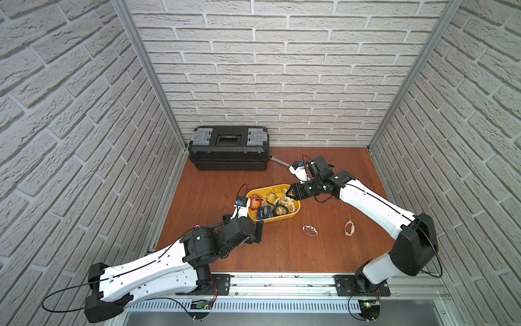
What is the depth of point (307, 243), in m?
0.85
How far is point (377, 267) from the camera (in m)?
0.59
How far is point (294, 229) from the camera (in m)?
0.90
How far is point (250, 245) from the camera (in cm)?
85.3
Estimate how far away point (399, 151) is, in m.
1.01
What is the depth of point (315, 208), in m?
0.97
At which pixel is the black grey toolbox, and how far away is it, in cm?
(232, 148), 97.8 cm
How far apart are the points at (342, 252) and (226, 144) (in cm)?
73.9
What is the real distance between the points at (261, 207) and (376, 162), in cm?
79.5
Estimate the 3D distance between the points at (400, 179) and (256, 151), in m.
0.75
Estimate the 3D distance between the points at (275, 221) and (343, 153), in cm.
62.5
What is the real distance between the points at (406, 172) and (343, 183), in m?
0.58
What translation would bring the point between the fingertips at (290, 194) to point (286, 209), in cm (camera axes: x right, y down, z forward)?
-1.0, 8.0, 7.3
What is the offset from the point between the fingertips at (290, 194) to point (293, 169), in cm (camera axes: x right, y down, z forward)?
0.6, -10.4, -5.1
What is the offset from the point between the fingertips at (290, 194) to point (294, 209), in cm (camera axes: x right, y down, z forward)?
2.9, 8.2, 8.9
